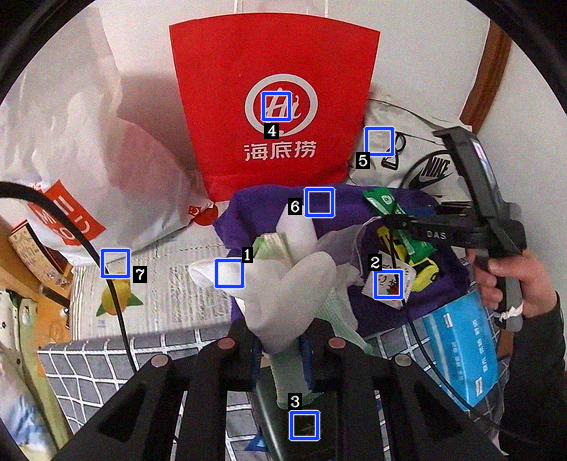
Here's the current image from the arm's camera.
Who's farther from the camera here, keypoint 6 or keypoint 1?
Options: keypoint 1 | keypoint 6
keypoint 6

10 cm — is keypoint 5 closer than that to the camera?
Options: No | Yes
No

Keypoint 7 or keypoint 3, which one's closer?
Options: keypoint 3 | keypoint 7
keypoint 3

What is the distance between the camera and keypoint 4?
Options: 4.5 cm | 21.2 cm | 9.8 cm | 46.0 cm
21.2 cm

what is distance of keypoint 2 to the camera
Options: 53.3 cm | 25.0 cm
25.0 cm

